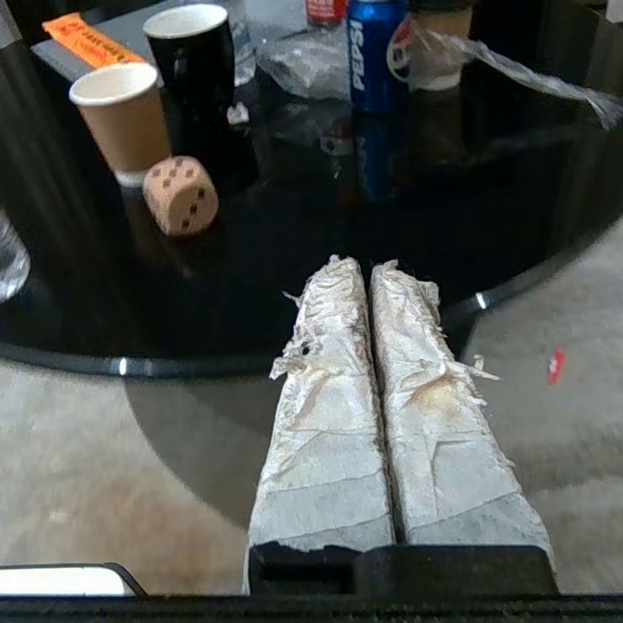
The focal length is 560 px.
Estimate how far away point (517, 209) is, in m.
0.466
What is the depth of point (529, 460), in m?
0.746
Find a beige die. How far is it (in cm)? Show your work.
Position in the image: (181, 195)
Edges: (164, 160), (198, 233)
Apparent size = √((198 − 164)² + (233 − 160)²) = 81 px
Real size ≈ 6.7 cm
Depth = focal length × real size / apparent size = 560 × 6.7 / 81 = 46.3 cm
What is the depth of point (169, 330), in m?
0.406
